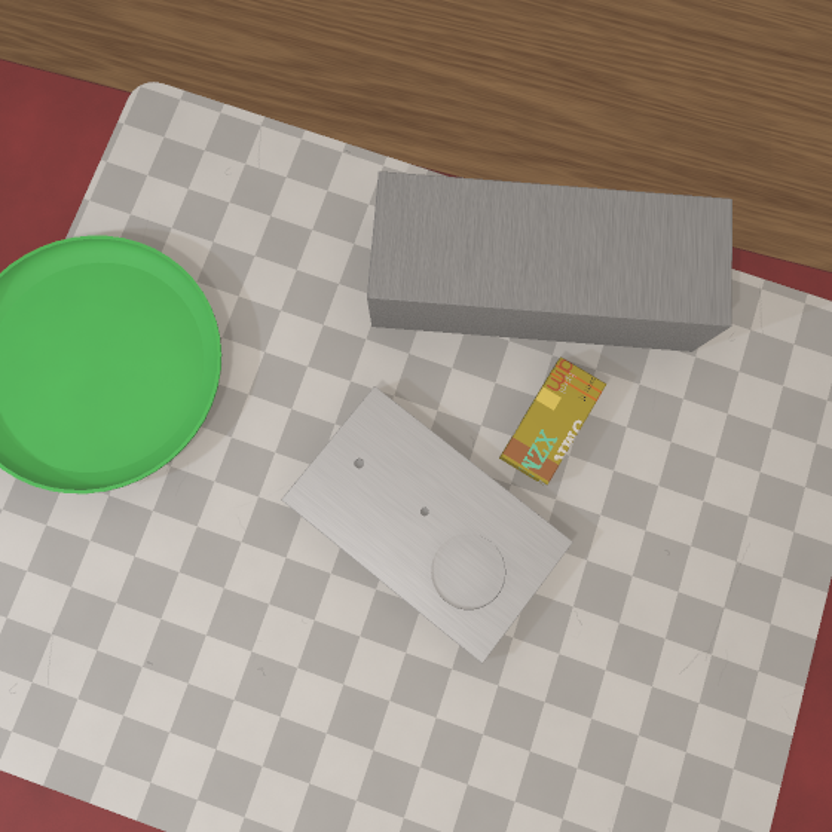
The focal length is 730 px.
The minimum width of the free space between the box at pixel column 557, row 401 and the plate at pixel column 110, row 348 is 0.17 m.
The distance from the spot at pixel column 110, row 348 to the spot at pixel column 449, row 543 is 0.24 m.
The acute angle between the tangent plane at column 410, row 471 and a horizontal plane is 0 deg.
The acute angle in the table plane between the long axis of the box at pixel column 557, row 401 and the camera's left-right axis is 58 deg.
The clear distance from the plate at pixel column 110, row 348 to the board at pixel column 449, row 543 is 0.06 m.
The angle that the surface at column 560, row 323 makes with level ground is 90 deg.
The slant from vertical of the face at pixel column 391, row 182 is 90 deg.
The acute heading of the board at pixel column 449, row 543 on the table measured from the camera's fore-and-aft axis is 56 deg.
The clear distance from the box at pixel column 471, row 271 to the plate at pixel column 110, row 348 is 0.09 m.
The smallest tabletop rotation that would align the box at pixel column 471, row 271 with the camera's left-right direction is 4 deg.
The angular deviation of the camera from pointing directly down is 9 deg.
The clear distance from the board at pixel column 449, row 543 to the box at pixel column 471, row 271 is 0.04 m.
